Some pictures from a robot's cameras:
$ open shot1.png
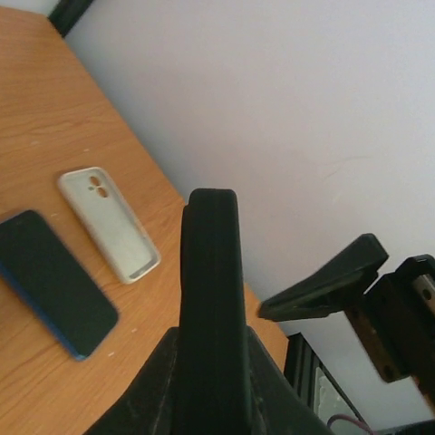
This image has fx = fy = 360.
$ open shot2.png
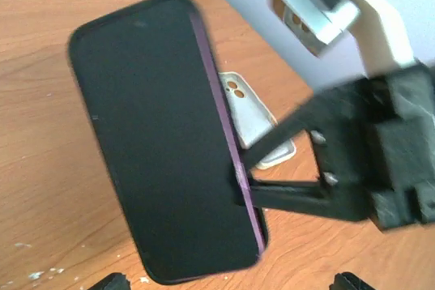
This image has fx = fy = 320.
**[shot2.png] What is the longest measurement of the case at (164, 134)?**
It's about 5.7 inches long.

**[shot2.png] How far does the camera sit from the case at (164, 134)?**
Roughly 6.5 inches from the viewpoint.

